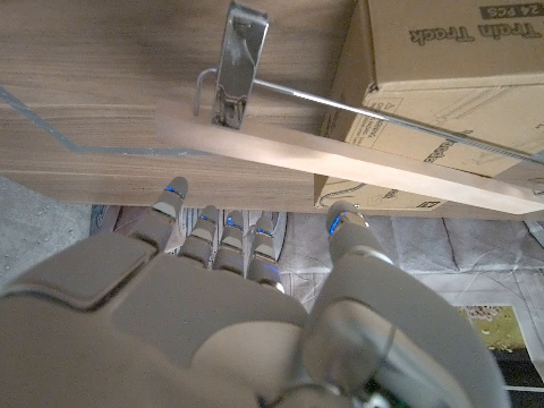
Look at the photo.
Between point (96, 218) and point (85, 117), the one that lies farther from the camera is point (96, 218).
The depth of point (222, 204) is 551 millimeters.
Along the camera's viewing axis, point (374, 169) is 199 millimeters out.
